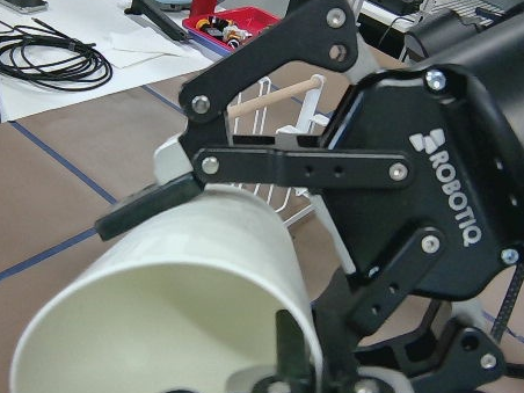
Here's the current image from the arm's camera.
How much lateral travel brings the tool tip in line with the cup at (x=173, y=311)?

It's 52 millimeters to the left.

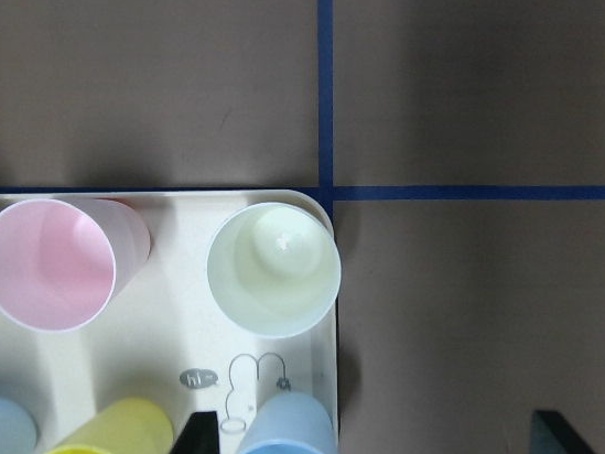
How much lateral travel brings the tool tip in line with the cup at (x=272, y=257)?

It's 62 millimeters to the left.

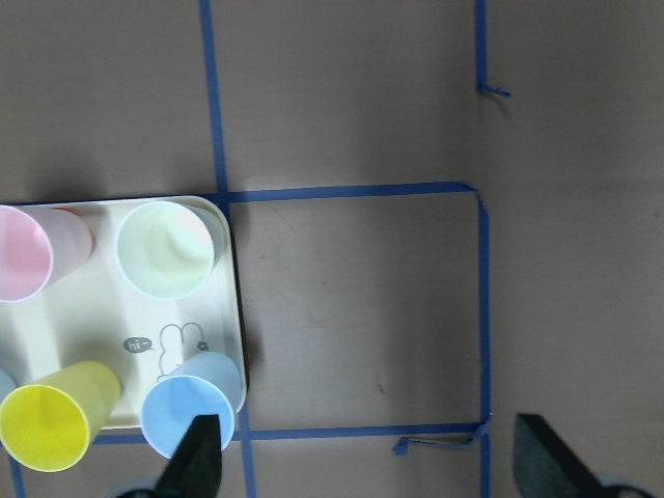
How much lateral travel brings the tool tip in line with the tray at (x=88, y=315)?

It's 252 millimeters to the left.

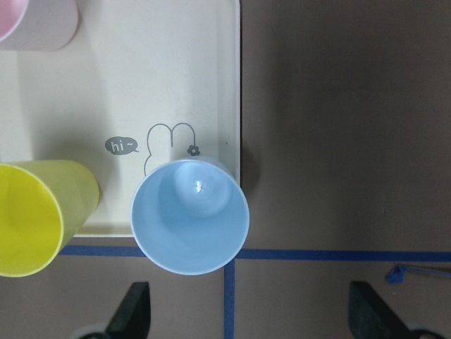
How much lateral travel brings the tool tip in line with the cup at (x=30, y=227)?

It's 170 millimeters to the left.

